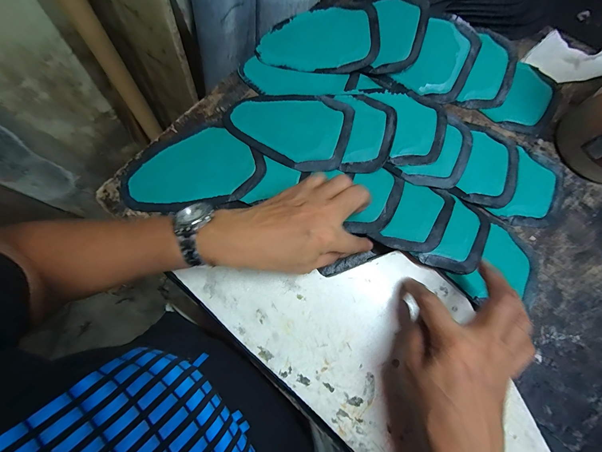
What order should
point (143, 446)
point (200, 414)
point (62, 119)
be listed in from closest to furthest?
1. point (143, 446)
2. point (200, 414)
3. point (62, 119)

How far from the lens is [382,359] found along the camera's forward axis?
0.27m

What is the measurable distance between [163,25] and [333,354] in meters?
0.57

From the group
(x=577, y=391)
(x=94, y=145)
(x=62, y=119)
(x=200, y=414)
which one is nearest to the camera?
(x=200, y=414)

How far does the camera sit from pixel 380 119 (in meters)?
0.35

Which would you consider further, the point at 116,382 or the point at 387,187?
the point at 387,187

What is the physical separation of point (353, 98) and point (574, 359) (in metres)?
0.38

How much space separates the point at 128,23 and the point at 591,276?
82.6 cm

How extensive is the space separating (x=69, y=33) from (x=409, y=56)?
29.48 inches

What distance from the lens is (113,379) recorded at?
0.17 meters

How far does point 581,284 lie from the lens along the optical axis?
309mm

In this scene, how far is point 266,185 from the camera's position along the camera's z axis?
0.34 meters

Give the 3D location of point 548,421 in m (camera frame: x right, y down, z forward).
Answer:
(0.241, 0.191, 0.273)

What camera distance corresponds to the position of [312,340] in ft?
0.91

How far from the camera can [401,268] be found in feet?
0.97

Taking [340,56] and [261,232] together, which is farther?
[340,56]

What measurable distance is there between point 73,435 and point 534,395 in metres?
0.38

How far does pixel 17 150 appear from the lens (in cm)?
71.7

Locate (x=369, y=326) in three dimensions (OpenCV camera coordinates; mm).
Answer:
(68, 99, 279)

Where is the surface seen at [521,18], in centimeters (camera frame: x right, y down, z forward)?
(30.7, -28.8, 39.1)

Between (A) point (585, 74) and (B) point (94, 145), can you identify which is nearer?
(A) point (585, 74)

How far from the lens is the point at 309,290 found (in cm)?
29.0

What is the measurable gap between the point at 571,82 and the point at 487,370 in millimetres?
421
